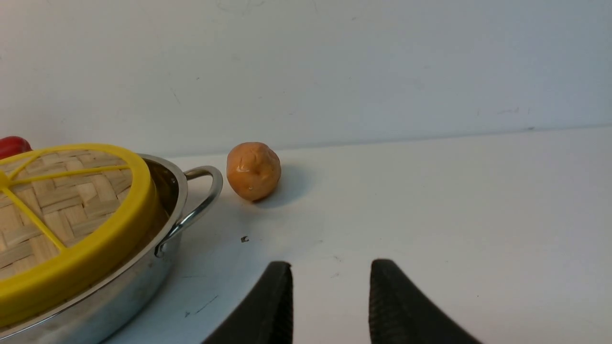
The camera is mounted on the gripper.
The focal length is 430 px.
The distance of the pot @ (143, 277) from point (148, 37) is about 34 centimeters.
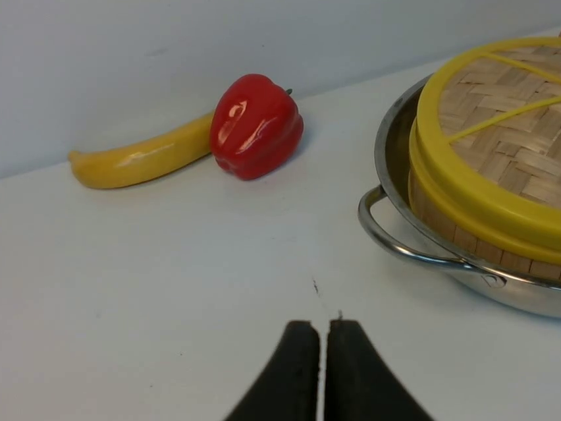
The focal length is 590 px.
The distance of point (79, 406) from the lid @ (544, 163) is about 32 centimeters.
